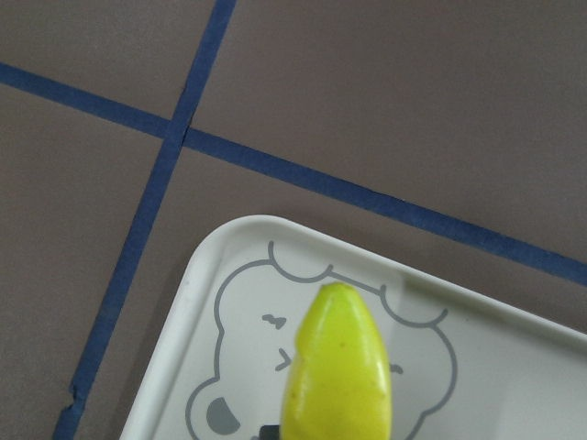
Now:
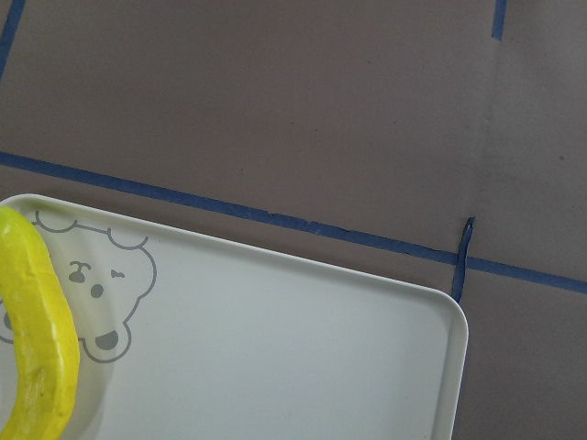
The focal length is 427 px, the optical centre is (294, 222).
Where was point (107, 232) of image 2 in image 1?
[380, 292]
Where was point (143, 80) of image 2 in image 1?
[458, 35]
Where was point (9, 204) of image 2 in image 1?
[235, 229]
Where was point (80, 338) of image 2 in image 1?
out of view
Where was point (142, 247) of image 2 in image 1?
[437, 325]
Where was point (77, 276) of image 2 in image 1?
hidden
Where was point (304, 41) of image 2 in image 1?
out of view
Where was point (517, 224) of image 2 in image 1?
out of view
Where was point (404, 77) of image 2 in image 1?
out of view
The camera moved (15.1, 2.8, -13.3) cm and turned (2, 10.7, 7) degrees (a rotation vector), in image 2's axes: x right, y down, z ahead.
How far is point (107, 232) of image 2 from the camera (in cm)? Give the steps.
Same point in image 1: (380, 292)
Lens distortion: small
Without the rotation = (380, 292) rotated by (-2, -10.7, -7) degrees = (308, 300)
Parallax in x = 308 − 107 = 201 px
Pixels from centre = 308 − 294 = 14 px
Depth = (focal length × move right − pixels from centre × move ahead) / parallax = (427 × 15.1 − 14 × (-13.3)) / 201 = (6447.7 − (-186.2)) / 201 = 6633.9 / 201 = 33.0 cm
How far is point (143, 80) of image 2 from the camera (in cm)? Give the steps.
Same point in image 1: (458, 35)
Lens distortion: small
Without the rotation = (458, 35) rotated by (-2, -10.7, -7) degrees = (349, 48)
Parallax in x = 349 − 143 = 206 px
Pixels from centre = 349 − 294 = 55 px
Depth = (focal length × move right − pixels from centre × move ahead) / parallax = (427 × 15.1 − 55 × (-13.3)) / 206 = (6447.7 − (-731.5)) / 206 = 7179.2 / 206 = 34.9 cm
